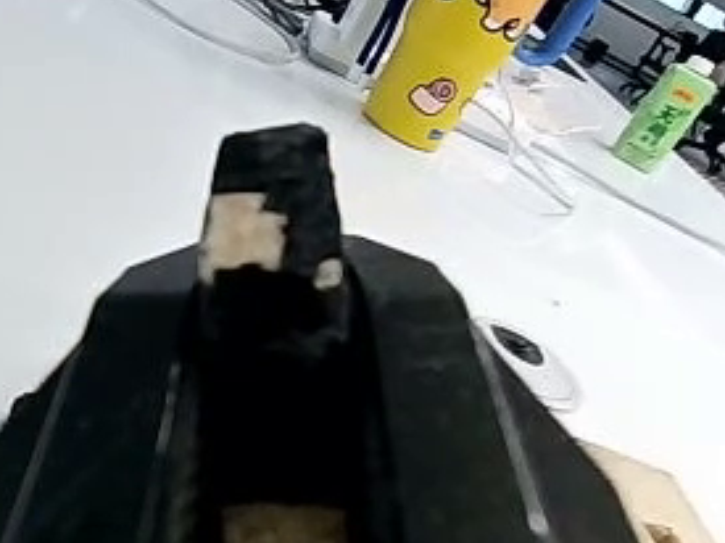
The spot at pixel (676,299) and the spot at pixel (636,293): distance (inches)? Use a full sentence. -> The Euclidean distance from the spot at pixel (676,299) to the spot at pixel (636,293) measures 1.9 in.
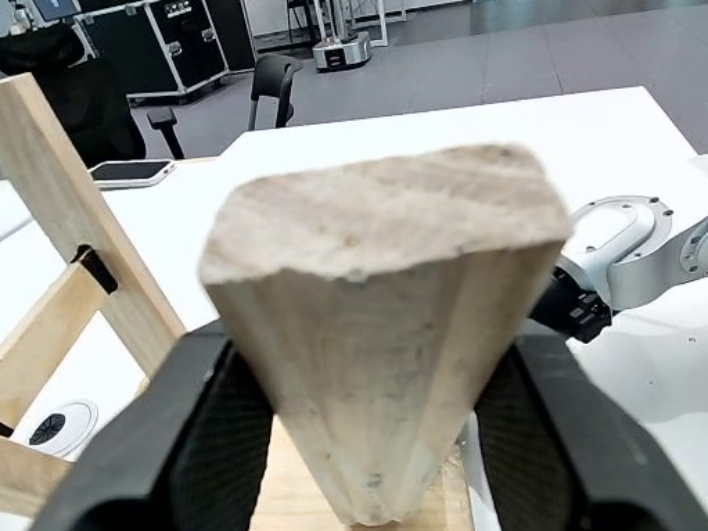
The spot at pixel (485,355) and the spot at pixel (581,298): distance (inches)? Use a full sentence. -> The Euclidean distance from the spot at pixel (485,355) to the spot at pixel (581,298) measures 7.5 in.
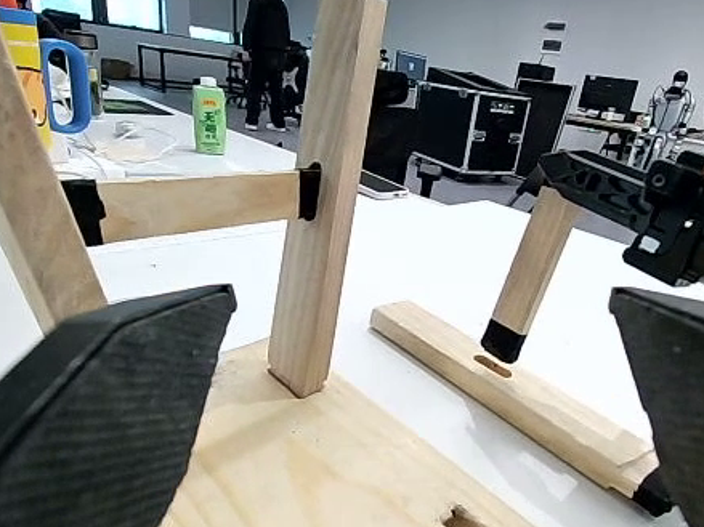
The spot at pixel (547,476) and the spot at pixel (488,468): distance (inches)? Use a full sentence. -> The Euclidean distance from the spot at pixel (547,476) to the spot at pixel (488,468) measures 1.3 in.
